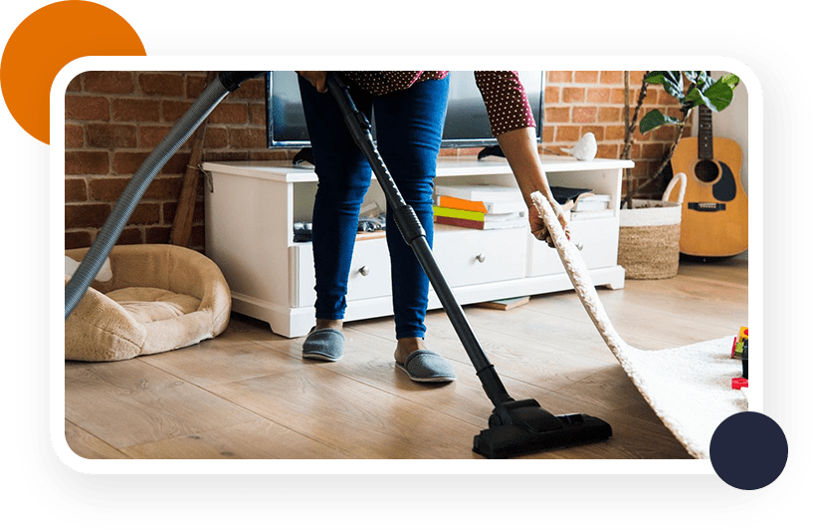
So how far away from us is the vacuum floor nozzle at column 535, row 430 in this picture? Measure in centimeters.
It's 303.4 cm away.
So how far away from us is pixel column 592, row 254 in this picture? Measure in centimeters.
It's 509.7 cm away.
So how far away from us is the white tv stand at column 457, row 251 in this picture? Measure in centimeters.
It's 460.7 cm away.
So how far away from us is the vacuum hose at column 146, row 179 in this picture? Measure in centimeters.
It's 298.4 cm away.
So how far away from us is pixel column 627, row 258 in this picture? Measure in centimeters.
It's 537.2 cm away.
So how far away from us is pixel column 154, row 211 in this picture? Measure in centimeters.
It's 452.3 cm away.
